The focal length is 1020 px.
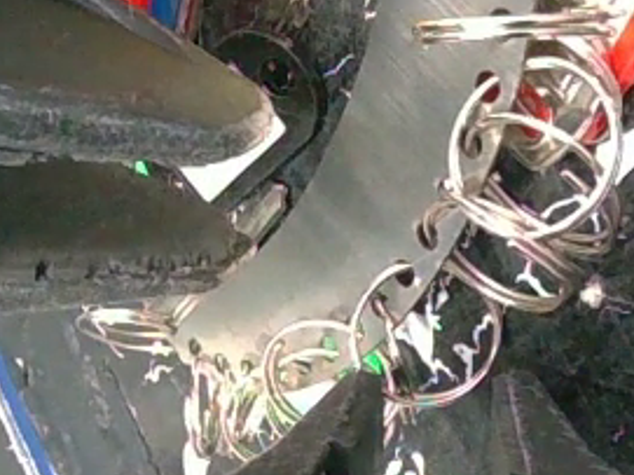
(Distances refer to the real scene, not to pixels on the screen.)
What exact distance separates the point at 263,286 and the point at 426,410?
0.118 ft

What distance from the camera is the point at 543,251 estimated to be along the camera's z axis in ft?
0.447

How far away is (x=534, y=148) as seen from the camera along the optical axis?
0.437 ft

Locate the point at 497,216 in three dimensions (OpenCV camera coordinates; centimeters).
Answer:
(2.5, -0.3, 13.7)

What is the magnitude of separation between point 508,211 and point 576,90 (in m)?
0.020

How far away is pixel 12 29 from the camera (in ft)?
0.406

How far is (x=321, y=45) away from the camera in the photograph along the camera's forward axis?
0.553 ft

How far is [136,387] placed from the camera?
253mm

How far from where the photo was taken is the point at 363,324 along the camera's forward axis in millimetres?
165

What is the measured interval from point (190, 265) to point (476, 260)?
1.61 inches

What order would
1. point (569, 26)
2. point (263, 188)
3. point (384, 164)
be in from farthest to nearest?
1. point (263, 188)
2. point (384, 164)
3. point (569, 26)

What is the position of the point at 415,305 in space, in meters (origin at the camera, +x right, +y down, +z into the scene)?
(0.016, 0.011, 0.164)

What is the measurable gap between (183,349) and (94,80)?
0.091 metres

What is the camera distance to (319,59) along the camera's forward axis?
0.558ft

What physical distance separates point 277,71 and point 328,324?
43 millimetres

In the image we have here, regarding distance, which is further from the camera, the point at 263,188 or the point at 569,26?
the point at 263,188

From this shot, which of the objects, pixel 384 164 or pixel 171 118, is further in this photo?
pixel 384 164

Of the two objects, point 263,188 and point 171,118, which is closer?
point 171,118

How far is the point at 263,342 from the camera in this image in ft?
0.603

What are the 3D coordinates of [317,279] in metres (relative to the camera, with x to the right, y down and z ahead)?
(0.001, 0.007, 0.170)

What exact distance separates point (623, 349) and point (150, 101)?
2.67 inches

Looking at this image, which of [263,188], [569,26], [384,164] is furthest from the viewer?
[263,188]

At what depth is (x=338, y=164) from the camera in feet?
0.525
